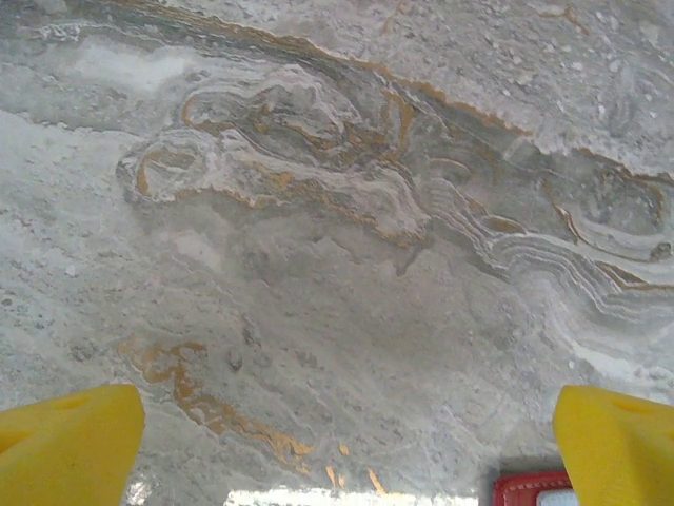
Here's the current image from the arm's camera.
(1) Pixel (x=603, y=89) — depth? No need to be exact.
Solution: Approximately 6 inches.
(2) Give the depth of pixel (x=474, y=154) relative to the camera. No need to be exact.
Solution: Approximately 6 inches.
(3) which of pixel (x=127, y=90) and pixel (x=631, y=232) does the camera see from farther away
Solution: Pixel (x=631, y=232).
(4) How far would I have to move to get from pixel (x=135, y=60) to pixel (x=193, y=423) in a straight line? No need to be exact.
Solution: Approximately 5 inches.
(5) Pixel (x=135, y=60) is less than 2.8 inches from camera, true? (yes/no)
Solution: No.
(6) How far is pixel (x=127, y=90) to pixel (x=631, y=232)? No need to be exact.
Solution: Approximately 7 inches.
